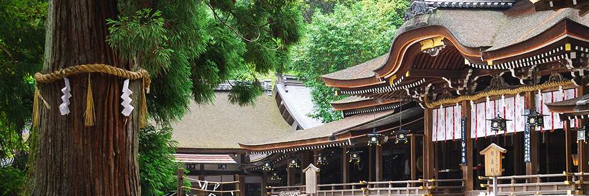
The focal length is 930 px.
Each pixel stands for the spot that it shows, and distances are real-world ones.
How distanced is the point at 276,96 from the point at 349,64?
368 cm

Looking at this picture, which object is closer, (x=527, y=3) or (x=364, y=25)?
(x=527, y=3)

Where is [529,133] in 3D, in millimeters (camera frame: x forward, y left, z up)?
(21326, -5451, -818)

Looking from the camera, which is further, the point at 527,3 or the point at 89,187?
the point at 527,3

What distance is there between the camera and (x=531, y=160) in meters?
21.4

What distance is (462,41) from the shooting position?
21.4 m

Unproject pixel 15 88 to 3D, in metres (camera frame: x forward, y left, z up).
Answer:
(13.75, 4.11, 0.14)

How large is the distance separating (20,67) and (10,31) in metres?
0.84

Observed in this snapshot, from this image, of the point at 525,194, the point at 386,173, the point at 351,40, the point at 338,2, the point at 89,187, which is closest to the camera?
the point at 89,187

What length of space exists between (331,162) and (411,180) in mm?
8701

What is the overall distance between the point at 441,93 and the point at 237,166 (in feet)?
42.0

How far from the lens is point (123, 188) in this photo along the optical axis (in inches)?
391

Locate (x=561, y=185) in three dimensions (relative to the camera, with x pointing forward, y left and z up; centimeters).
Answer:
(1978, -574, -190)

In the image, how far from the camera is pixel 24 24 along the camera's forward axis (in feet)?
47.2

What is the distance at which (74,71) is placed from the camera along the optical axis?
972 cm

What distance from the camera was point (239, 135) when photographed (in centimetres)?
3694

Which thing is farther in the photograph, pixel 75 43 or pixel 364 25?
pixel 364 25

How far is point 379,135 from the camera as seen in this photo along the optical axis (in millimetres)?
26546

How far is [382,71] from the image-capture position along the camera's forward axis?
24.2 m

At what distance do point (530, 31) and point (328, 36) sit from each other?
19245 millimetres

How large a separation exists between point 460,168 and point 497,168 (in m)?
6.95

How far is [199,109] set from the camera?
38.5 m

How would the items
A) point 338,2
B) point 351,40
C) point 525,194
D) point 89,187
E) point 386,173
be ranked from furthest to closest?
point 338,2
point 351,40
point 386,173
point 525,194
point 89,187
